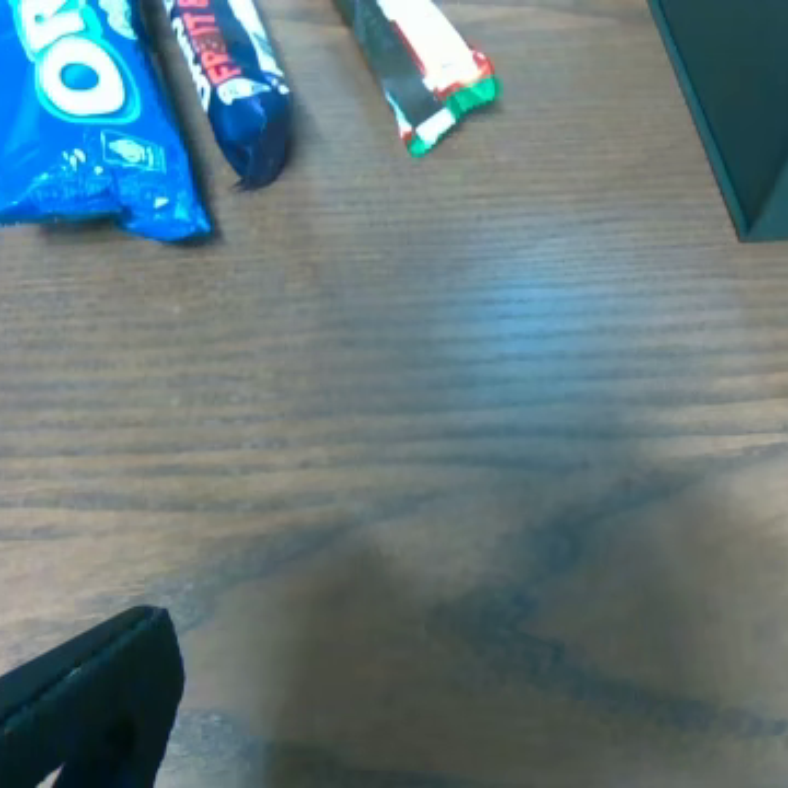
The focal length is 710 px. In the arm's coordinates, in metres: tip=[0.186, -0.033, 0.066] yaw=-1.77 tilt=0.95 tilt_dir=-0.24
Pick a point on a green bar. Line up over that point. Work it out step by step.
Green bar: pixel (432, 68)
Spot straight below the gripper: (473, 699)
Error right in the picture ≈ -0.019 m
Error up in the picture ≈ 0.187 m
Picture right, in the arm's axes = (cos(yaw), sin(yaw)) = (cos(-1.77), sin(-1.77)) = (-0.198, -0.980)
Picture up, in the arm's axes = (-sin(yaw), cos(yaw)) = (0.980, -0.198)
Move = error right × picture right + error up × picture up = -0.019 × (-0.198, -0.980) + 0.187 × (0.980, -0.198) = (0.187, -0.018) m
Target = tip + move = (0.186, -0.033) + (0.187, -0.018) = (0.373, -0.051) m
Length of the move = √(0.187² + (-0.018)²) = 0.188 m
Lined up before moving (within 0.02 m)? 0.188 ≥ 0.02, so no
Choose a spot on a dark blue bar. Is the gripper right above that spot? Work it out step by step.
Dark blue bar: pixel (235, 90)
Spot straight below the gripper: (473, 699)
Error right in the picture ≈ -0.076 m
Error up in the picture ≈ 0.162 m
Picture right, in the arm's axes = (cos(yaw), sin(yaw)) = (cos(-1.77), sin(-1.77)) = (-0.198, -0.980)
Picture up, in the arm's axes = (-sin(yaw), cos(yaw)) = (0.980, -0.198)
Move = error right × picture right + error up × picture up = -0.076 × (-0.198, -0.980) + 0.162 × (0.980, -0.198) = (0.174, 0.042) m
Target = tip + move = (0.186, -0.033) + (0.174, 0.042) = (0.360, 0.009) m
Length of the move = √(0.174² + 0.042²) = 0.179 m
Lined up (within 0.02 m)? 0.179 ≥ 0.02, so no
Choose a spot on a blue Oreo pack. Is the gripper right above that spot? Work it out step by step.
Blue Oreo pack: pixel (82, 110)
Spot straight below the gripper: (473, 699)
Error right in the picture ≈ -0.116 m
Error up in the picture ≈ 0.148 m
Picture right, in the arm's axes = (cos(yaw), sin(yaw)) = (cos(-1.77), sin(-1.77)) = (-0.198, -0.980)
Picture up, in the arm's axes = (-sin(yaw), cos(yaw)) = (0.980, -0.198)
Move = error right × picture right + error up × picture up = -0.116 × (-0.198, -0.980) + 0.148 × (0.980, -0.198) = (0.168, 0.084) m
Target = tip + move = (0.186, -0.033) + (0.168, 0.084) = (0.354, 0.051) m
Length of the move = √(0.168² + 0.084²) = 0.188 m
Lined up (within 0.02 m)? 0.188 ≥ 0.02, so no
